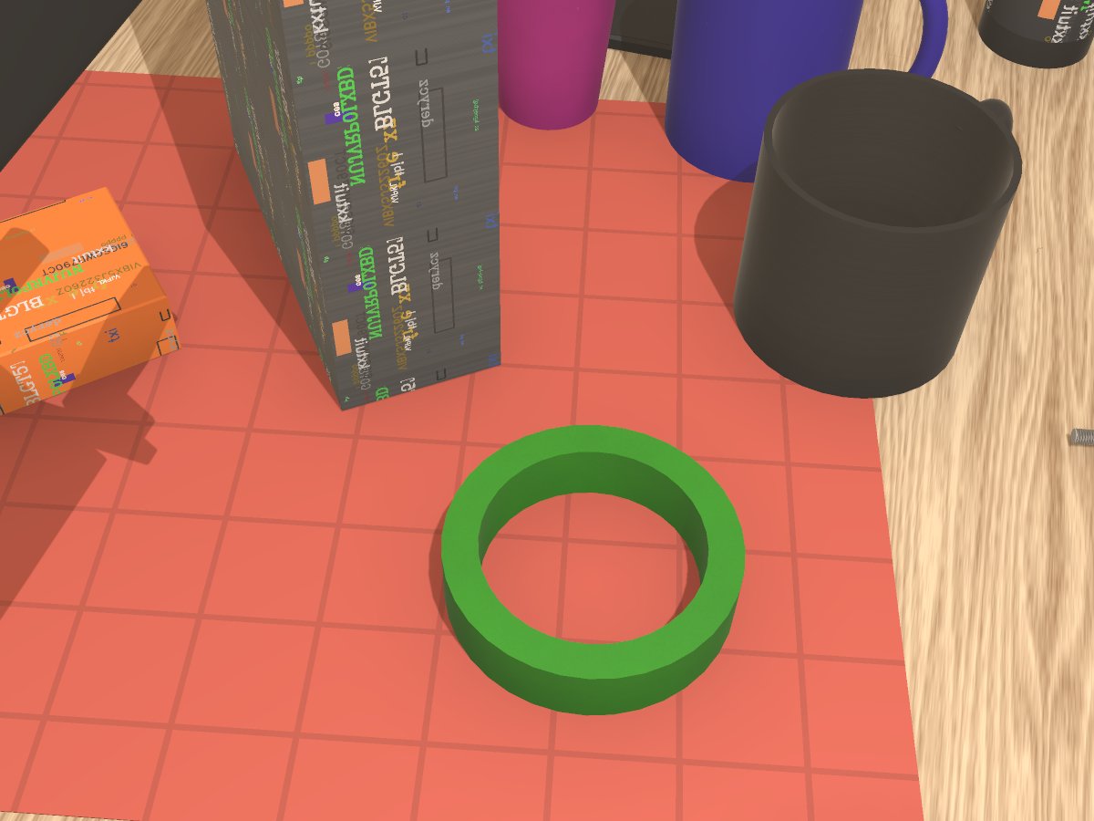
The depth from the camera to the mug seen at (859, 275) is 46 centimetres.
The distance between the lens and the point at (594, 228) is 57 centimetres.
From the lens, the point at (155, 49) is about 65 centimetres away.
